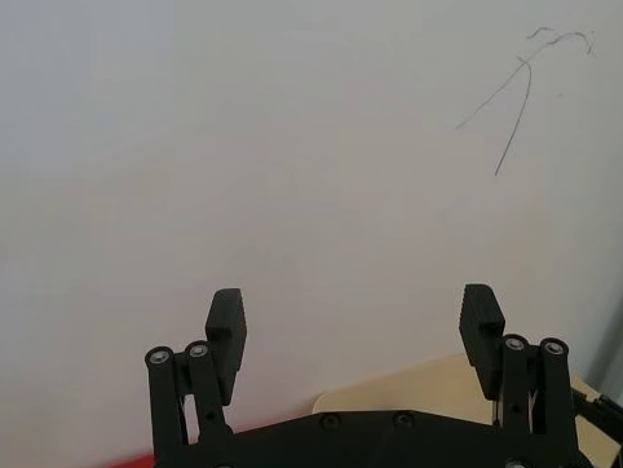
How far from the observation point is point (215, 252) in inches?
14.49

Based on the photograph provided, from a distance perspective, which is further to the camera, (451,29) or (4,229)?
(451,29)

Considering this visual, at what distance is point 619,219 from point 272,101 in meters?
0.524

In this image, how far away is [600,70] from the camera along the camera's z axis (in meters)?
0.504

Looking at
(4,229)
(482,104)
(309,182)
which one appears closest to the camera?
(4,229)

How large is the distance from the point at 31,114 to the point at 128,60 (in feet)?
0.191

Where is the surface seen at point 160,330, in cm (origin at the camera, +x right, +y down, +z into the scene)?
(-10.7, 6.9, 36.6)

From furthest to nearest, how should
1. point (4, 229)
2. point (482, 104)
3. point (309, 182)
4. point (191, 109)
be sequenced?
point (482, 104), point (309, 182), point (191, 109), point (4, 229)

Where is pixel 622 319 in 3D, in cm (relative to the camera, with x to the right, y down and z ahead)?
(48.6, 13.4, 75.9)

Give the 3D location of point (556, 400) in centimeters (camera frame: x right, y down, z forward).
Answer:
(6.8, 4.6, 13.5)

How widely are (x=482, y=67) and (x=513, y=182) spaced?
135 mm

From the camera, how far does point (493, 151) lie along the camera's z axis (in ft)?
1.560

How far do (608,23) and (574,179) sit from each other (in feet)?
0.524

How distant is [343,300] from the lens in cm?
46.0

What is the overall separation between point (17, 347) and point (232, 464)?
0.259m

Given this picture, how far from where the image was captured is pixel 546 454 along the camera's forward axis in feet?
0.351

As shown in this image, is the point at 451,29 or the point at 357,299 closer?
the point at 451,29

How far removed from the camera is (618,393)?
75.1 centimetres

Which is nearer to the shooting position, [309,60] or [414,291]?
[309,60]

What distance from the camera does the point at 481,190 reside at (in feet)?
1.607

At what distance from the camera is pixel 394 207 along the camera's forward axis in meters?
0.445

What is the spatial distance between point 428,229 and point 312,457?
1.277 feet

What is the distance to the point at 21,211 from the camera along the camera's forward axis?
28.7cm
